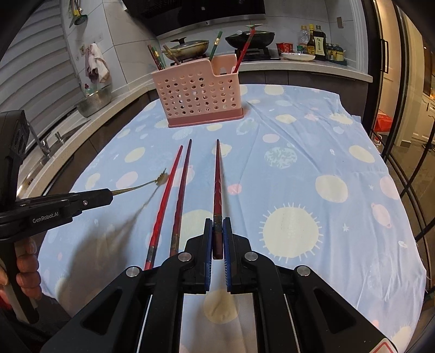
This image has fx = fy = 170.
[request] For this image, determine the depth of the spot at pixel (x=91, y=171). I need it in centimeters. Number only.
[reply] 33.7
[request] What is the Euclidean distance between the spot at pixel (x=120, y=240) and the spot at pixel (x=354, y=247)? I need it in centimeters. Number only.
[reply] 28.2
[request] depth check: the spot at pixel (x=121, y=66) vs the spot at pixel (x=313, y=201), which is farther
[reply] spot at pixel (x=121, y=66)
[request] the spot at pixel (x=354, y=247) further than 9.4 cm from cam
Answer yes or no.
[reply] yes
